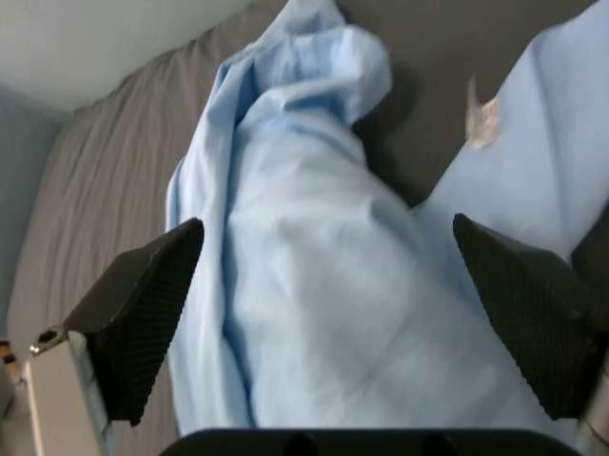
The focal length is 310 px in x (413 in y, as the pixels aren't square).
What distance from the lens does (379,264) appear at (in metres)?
0.162

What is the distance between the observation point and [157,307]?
3.70 inches

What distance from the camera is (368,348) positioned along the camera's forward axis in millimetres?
151

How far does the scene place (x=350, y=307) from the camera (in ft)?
0.525

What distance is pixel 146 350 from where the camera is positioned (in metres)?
0.089

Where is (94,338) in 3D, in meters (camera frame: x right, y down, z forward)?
(-0.050, 0.020, 0.073)

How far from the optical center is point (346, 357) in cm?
15.2

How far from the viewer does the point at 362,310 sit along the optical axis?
15.8 centimetres

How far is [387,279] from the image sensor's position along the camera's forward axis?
0.158 m

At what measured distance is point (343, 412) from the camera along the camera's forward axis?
5.67 inches
